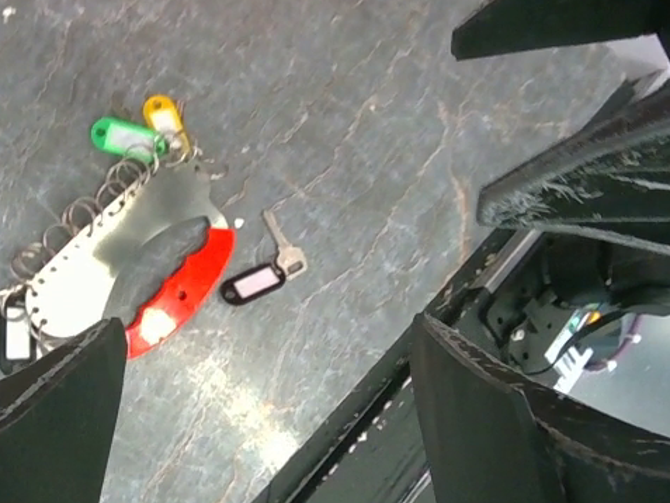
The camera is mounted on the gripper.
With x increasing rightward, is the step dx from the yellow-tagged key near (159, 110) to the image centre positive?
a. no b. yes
b. yes
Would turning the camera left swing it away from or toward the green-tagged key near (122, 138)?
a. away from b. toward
b. toward
